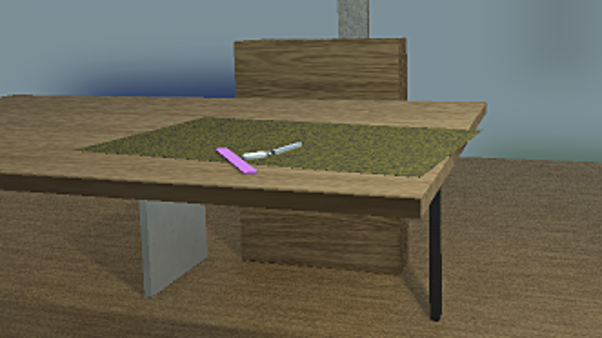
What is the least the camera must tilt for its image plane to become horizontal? 77 deg
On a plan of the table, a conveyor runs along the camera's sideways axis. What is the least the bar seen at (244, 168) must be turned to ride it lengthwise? 71 deg
